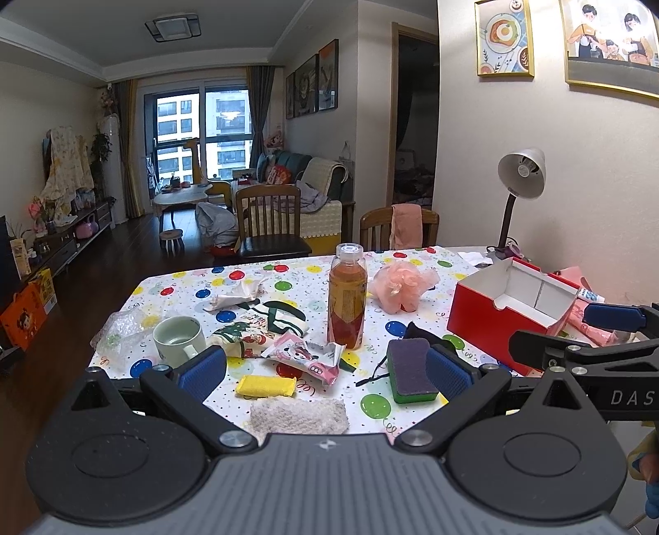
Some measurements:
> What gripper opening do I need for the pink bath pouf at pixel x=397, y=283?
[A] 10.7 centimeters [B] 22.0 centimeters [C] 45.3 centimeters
[A]
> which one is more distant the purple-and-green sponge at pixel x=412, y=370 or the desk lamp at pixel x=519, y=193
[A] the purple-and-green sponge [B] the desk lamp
[B]
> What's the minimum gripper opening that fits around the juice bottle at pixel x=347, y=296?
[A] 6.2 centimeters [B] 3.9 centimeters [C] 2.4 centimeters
[A]
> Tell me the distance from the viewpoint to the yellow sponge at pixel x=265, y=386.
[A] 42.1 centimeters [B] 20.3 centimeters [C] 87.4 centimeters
[A]
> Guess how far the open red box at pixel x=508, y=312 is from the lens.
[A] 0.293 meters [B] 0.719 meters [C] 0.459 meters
[C]
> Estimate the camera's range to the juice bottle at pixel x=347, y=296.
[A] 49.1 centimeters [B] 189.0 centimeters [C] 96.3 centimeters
[A]
